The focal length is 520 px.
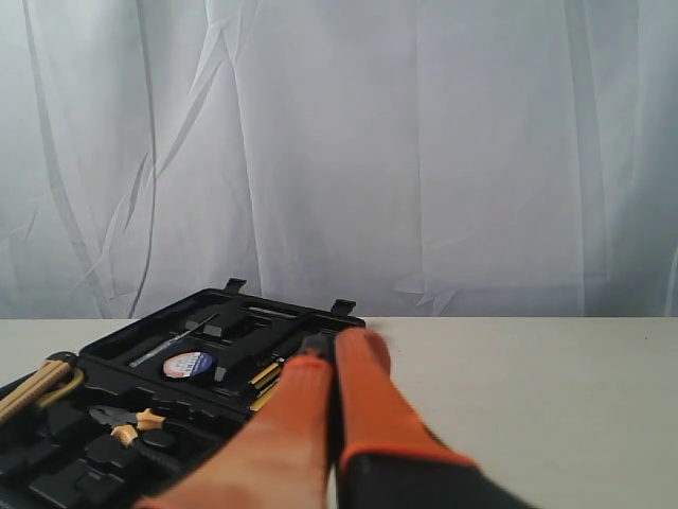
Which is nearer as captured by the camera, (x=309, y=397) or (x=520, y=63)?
(x=309, y=397)

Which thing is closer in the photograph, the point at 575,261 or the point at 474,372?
the point at 474,372

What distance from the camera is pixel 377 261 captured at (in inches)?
30.01

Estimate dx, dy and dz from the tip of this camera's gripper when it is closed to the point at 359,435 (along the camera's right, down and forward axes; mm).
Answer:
(4, -3, -44)

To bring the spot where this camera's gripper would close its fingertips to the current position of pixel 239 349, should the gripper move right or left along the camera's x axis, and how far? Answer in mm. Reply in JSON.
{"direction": "left", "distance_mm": 107}

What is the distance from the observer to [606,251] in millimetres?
715

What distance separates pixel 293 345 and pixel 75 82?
0.488 meters

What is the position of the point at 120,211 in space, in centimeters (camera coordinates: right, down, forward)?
(-33.2, -3.5, 80.2)

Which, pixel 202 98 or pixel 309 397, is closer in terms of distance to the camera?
pixel 309 397

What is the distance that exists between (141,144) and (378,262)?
1.257ft

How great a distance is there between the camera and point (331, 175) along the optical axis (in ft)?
2.404

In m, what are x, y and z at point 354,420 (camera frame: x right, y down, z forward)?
(0.003, 0.029, 0.081)

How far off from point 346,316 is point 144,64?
1.440ft

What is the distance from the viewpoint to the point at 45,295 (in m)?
0.875

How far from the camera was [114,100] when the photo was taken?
0.742 meters

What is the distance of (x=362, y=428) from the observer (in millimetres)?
78

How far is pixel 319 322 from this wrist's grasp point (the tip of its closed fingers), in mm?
535

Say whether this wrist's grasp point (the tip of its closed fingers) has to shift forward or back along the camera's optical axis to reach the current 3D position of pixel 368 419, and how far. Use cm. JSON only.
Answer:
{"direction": "back", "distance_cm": 4.0}

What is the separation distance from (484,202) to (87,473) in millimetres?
552

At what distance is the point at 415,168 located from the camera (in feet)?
2.345

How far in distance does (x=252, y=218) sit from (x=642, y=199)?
0.530 m

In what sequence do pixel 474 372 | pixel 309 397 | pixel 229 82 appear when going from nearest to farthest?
pixel 309 397
pixel 474 372
pixel 229 82

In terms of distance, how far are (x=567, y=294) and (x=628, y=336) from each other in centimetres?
12.6

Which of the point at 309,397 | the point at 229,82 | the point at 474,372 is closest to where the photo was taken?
the point at 309,397

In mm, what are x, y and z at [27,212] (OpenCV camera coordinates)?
(-488, -34, 829)

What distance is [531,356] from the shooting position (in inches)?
23.15

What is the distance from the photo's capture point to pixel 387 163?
2.357 feet
